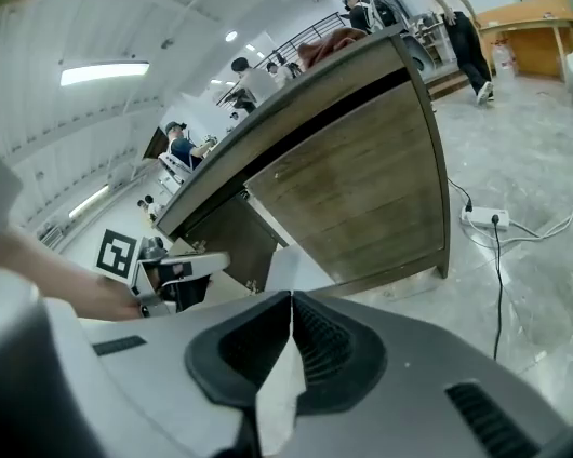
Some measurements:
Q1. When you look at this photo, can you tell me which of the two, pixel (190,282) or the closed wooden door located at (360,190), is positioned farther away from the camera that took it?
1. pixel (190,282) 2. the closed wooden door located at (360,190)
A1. 2

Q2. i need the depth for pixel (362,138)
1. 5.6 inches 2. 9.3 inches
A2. 2

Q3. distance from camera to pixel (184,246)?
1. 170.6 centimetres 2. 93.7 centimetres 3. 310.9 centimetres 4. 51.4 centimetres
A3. 4

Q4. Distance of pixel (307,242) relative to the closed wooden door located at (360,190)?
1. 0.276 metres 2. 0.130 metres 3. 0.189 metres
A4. 3

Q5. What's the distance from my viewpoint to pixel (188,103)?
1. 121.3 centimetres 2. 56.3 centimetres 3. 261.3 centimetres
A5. 3

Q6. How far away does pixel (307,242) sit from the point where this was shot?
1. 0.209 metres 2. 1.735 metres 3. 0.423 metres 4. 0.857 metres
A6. 3

